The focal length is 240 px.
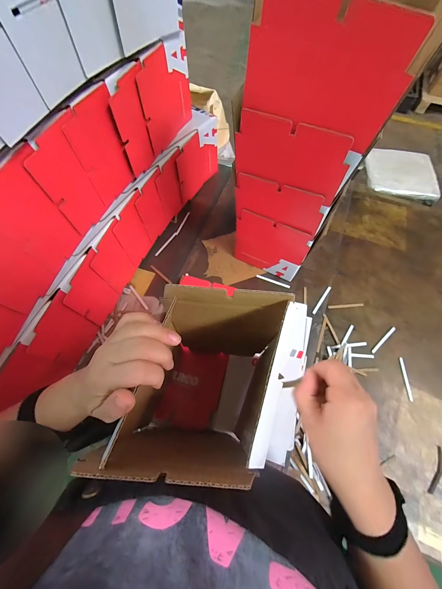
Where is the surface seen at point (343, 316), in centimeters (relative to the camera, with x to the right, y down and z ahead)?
(31.4, 5.7, 60.5)

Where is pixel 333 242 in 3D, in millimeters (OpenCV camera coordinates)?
(331, -153, 695)

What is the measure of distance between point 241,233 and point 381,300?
16.41 inches

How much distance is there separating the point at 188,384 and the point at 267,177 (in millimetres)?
442

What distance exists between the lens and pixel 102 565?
0.15m

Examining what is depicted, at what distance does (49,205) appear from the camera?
1.243ft

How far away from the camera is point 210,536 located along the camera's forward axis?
0.554 ft

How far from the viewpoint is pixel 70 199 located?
0.41 m

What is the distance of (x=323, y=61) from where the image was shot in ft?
0.81

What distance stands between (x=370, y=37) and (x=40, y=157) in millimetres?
421

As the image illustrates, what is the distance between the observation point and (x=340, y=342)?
0.57 m

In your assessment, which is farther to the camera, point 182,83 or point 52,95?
point 182,83

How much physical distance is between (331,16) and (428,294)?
2.146 feet

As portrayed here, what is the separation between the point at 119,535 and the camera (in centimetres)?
15.7

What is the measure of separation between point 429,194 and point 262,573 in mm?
1380

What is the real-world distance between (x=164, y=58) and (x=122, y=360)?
1.959 feet

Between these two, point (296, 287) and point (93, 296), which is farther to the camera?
point (296, 287)

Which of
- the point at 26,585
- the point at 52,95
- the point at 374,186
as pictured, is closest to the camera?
the point at 26,585

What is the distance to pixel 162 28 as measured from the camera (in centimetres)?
43.4

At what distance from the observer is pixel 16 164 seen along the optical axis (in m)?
0.32

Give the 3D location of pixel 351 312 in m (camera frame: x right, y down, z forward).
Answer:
(0.336, 0.047, 0.606)

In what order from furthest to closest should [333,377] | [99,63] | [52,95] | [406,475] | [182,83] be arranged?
[182,83], [406,475], [99,63], [52,95], [333,377]
